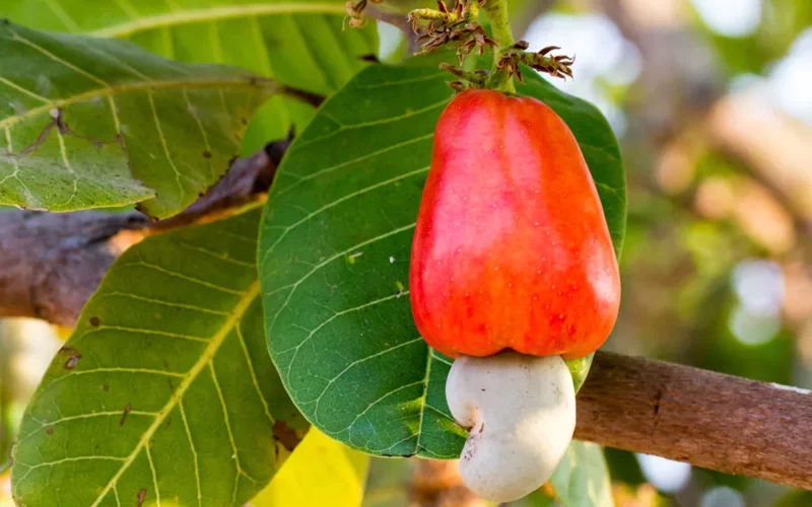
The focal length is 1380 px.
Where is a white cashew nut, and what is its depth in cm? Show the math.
Pixel: (512, 421)
Edges: (508, 501), (515, 352)
Size in pixels = √((515 - 508)² + (501 - 352)²) = 149 px
Real size ≈ 3.5 cm
Distance = focal length × real size / size in pixels = 1380 × 3.5 / 149 = 32.4 cm
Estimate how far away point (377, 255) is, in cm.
40.7
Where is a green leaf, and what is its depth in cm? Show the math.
Pixel: (368, 260)
Edges: (329, 433), (423, 68)
Size in pixels = √((423 - 329)² + (433 - 68)²) = 377 px
Real size ≈ 11.2 cm
Distance = focal length × real size / size in pixels = 1380 × 11.2 / 377 = 41.0 cm
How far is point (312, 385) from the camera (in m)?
0.385
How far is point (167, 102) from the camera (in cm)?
45.4
